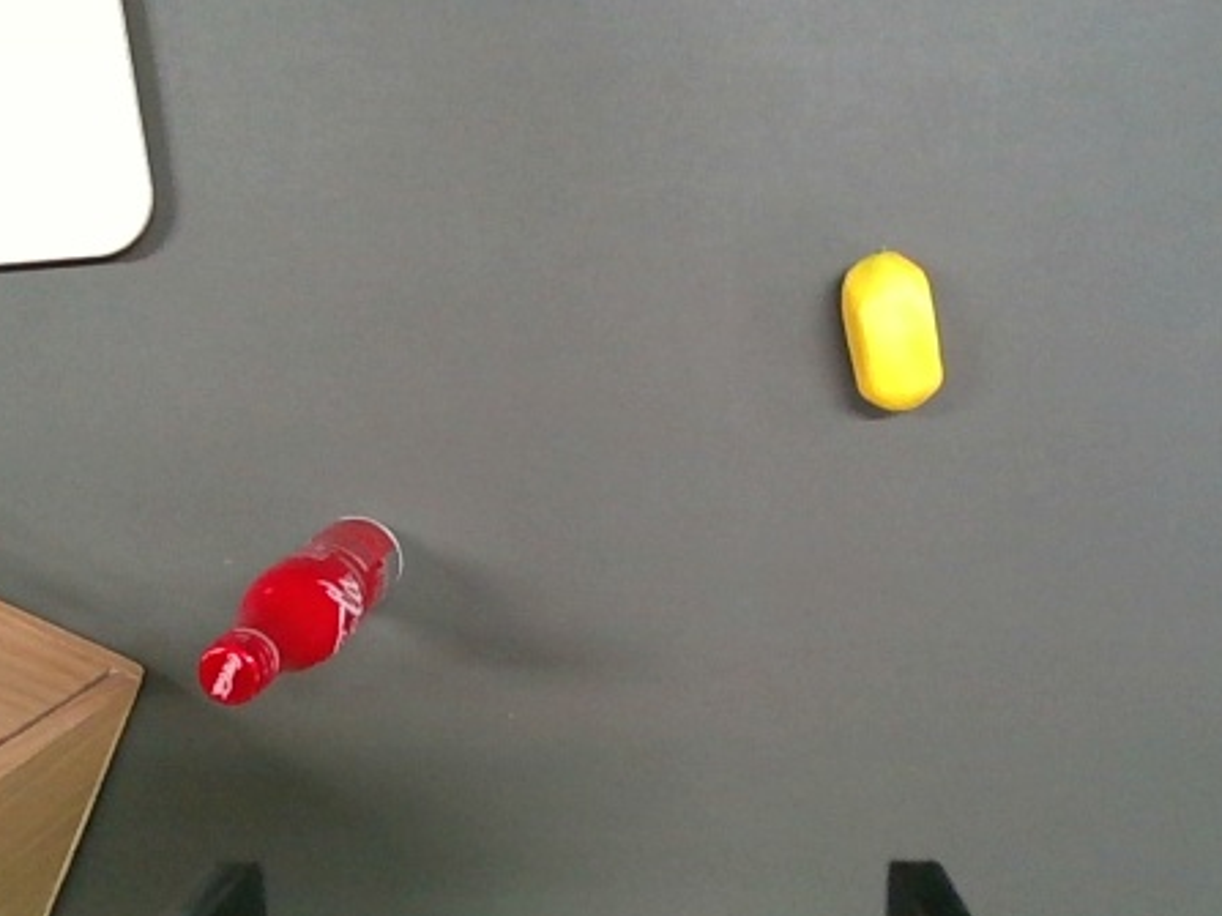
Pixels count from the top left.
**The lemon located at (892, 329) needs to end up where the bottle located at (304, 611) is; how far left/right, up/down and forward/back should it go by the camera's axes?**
left by 28 centimetres / down by 14 centimetres / back by 5 centimetres

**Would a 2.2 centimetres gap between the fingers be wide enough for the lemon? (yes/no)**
no

